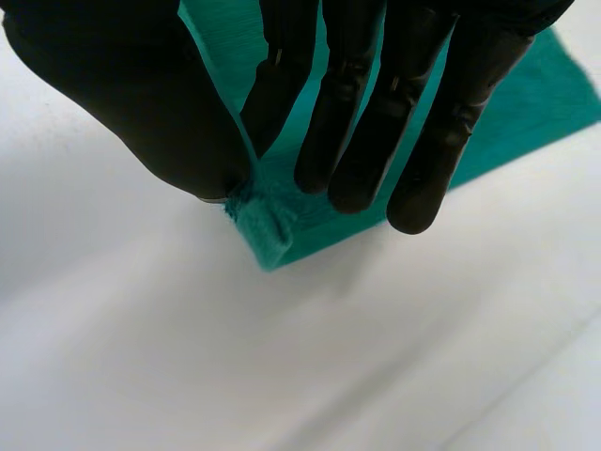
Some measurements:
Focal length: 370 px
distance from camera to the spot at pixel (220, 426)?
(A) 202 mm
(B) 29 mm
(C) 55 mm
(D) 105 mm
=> A
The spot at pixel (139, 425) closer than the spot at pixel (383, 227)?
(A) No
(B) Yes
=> B
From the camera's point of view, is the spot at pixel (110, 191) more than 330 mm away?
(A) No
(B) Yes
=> A
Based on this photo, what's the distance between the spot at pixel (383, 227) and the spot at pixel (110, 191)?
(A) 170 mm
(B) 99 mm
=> A
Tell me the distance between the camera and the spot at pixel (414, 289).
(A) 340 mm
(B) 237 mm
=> B
